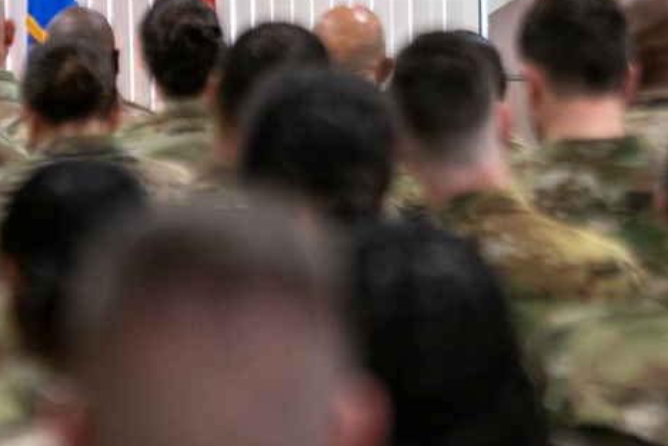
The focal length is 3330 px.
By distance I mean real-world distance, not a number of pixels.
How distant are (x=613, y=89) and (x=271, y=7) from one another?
29.7 feet

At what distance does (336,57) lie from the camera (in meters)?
8.40

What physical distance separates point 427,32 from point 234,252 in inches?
175

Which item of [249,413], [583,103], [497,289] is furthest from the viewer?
[583,103]

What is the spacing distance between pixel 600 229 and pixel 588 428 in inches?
72.9

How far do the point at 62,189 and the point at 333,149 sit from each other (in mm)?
622

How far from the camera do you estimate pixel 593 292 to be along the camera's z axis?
14.1ft

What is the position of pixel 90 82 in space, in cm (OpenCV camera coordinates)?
(-45, -26, 612)

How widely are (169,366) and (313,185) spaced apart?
243cm

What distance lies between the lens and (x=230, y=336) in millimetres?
1594

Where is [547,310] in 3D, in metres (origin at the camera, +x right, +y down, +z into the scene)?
(0.27, 0.11, 4.29)

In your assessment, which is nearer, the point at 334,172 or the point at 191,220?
the point at 191,220

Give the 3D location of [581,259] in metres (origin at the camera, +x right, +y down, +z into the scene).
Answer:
(0.32, 0.05, 4.34)

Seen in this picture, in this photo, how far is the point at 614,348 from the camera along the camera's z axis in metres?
3.66

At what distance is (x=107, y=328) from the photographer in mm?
1622

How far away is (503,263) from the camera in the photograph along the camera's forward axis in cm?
434

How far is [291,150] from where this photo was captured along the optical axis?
13.2 feet

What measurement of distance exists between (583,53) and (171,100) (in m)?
1.62

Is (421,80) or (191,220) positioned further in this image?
(421,80)

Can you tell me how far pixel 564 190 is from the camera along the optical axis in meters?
5.51

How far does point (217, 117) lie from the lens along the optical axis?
19.2 feet

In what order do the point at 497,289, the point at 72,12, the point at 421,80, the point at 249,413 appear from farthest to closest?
the point at 72,12 > the point at 421,80 > the point at 497,289 > the point at 249,413

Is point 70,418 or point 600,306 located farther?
point 600,306
